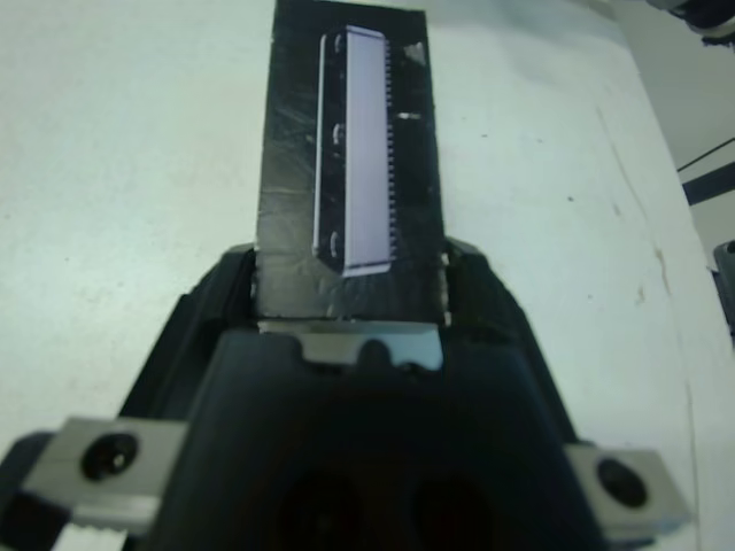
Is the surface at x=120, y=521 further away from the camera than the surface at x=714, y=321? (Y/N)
N
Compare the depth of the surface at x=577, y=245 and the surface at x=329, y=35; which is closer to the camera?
The surface at x=329, y=35
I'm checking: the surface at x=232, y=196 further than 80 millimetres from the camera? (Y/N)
Y
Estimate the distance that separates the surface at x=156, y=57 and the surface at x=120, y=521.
203 millimetres
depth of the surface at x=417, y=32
129 millimetres
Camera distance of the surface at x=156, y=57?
170 millimetres
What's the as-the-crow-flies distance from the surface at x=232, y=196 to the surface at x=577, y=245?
175 millimetres
